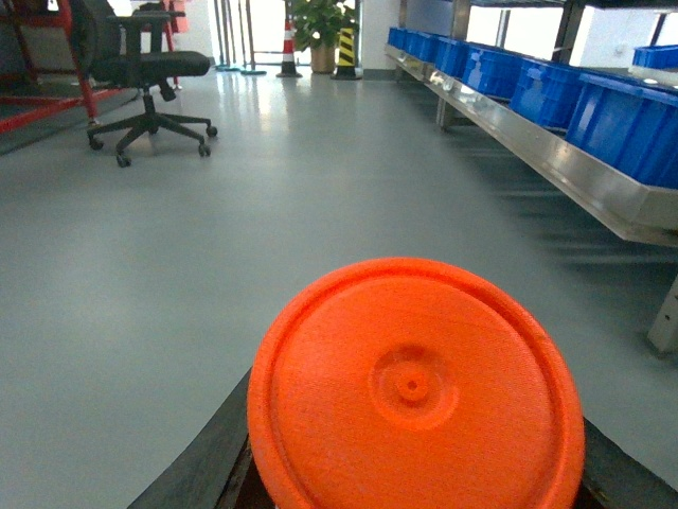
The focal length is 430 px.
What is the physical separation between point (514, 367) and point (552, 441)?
0.46 inches

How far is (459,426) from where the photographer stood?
0.06 metres

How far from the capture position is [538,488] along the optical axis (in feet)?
0.20

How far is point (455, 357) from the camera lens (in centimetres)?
6.5

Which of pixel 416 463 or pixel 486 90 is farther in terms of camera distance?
pixel 486 90

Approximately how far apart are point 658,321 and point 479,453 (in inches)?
42.87

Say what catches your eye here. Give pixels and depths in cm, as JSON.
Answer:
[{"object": "orange disc", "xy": [415, 387], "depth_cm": 6.4}]

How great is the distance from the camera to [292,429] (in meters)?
0.06

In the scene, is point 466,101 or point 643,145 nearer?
point 643,145

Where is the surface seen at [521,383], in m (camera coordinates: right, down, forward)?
(0.027, 0.018, 0.065)

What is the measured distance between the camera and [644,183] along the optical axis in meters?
0.83

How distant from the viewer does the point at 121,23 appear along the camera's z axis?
5.654ft

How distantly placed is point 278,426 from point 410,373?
0.02 m

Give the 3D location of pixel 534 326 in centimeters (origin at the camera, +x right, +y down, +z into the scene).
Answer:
(3.0, 1.0, 6.8)

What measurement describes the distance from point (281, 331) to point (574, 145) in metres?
1.12

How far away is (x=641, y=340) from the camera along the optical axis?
0.99m

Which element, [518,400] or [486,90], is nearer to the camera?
[518,400]

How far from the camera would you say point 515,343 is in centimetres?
6.6
